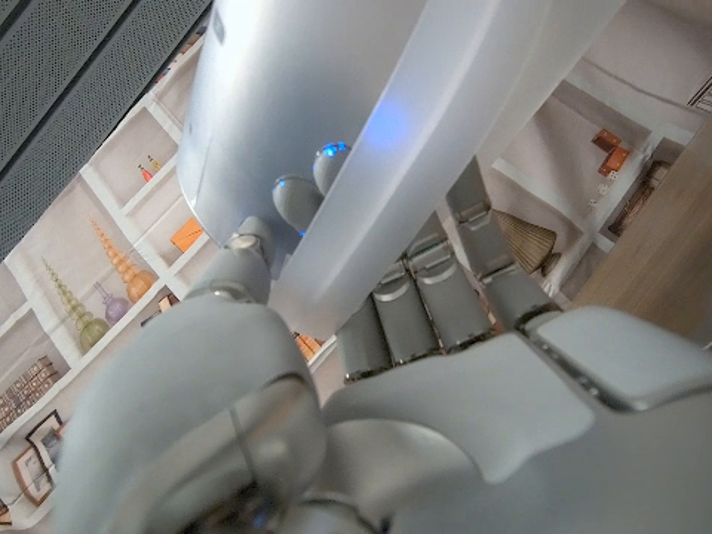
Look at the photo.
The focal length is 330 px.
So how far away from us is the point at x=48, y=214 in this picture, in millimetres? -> 666
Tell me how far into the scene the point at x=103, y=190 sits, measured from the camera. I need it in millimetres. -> 659
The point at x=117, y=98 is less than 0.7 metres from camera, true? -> No.
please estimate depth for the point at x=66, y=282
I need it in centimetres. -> 62.7
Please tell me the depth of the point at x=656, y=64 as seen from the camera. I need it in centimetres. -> 51.2
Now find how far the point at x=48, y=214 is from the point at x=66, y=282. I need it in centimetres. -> 14.4
